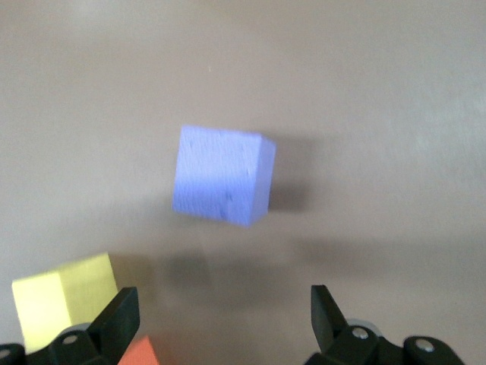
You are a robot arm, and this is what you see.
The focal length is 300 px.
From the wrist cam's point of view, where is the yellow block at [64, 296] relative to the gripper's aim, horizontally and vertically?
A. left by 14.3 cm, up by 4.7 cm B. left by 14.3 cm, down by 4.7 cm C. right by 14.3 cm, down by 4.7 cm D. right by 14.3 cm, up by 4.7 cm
B. left by 14.3 cm, down by 4.7 cm
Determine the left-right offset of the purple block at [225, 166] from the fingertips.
Left by 0.2 cm.
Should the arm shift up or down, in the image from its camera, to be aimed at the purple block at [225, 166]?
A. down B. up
B. up
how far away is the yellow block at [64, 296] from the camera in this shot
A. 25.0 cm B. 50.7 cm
A. 25.0 cm
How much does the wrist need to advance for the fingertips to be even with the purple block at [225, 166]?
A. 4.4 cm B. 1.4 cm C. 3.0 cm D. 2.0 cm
A. 4.4 cm
